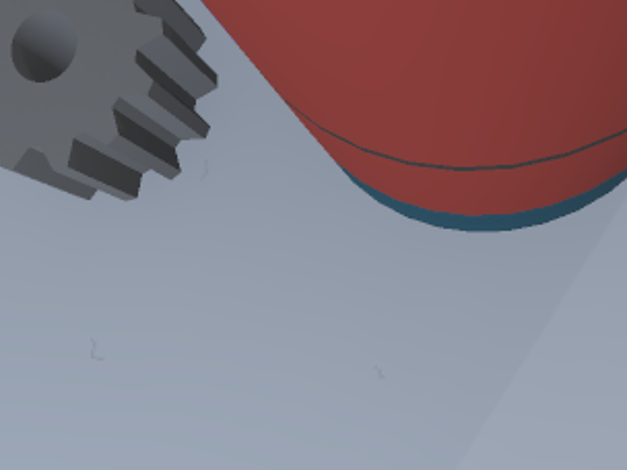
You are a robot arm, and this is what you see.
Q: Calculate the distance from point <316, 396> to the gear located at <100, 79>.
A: about 0.058 meters
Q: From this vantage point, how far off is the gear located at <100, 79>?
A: about 0.114 meters
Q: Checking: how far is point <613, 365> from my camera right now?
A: about 0.113 meters
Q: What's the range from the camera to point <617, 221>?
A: about 0.116 meters
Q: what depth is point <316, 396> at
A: about 0.122 meters
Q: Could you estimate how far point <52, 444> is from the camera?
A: about 0.131 meters
